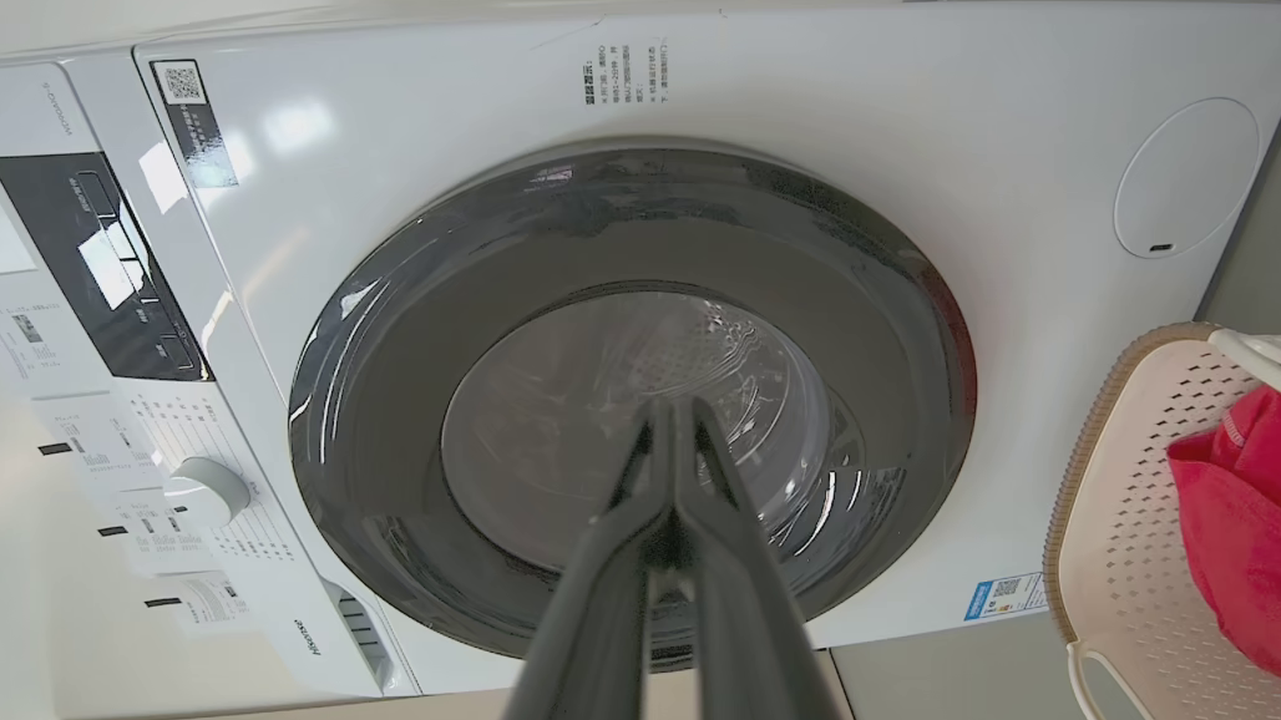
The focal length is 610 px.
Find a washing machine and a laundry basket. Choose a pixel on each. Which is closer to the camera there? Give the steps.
Washing machine: at (421, 229), depth ≈ 31.1 cm
Laundry basket: at (1224, 713), depth ≈ 38.1 cm
Compare the depths: 31.1 < 38.1
Closer to the camera: washing machine
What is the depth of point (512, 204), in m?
0.307
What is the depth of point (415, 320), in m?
0.341
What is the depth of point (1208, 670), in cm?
40.4
